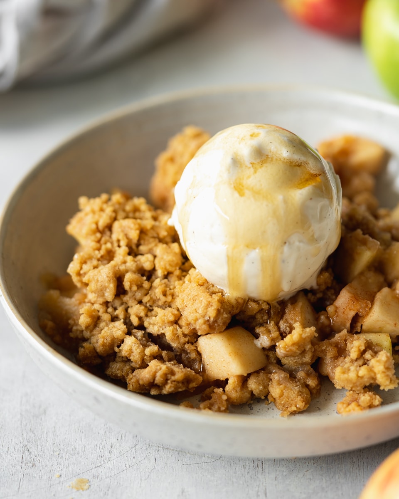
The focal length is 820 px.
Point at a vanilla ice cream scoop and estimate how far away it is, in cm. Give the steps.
Pixel: (257, 211)
Endpoints: (234, 127), (283, 297)
Span in the image = √((283 − 234)² + (297 − 127)²) = 177 px
Physical span ≈ 5.4 cm
Distance = focal length × physical span ÷ span in the image = 820 × 5.4 ÷ 177 = 25.0 cm
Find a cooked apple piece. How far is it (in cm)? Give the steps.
Pixel: (230, 353)
Endpoints: (199, 352), (265, 356)
Span in the image = √((265 − 199)² + (356 − 352)²) = 66 px
Physical span ≈ 2.0 cm
Distance = focal length × physical span ÷ span in the image = 820 × 2.0 ÷ 66 = 24.8 cm
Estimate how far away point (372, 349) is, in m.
0.251
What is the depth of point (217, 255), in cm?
25.0
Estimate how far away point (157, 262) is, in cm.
26.8
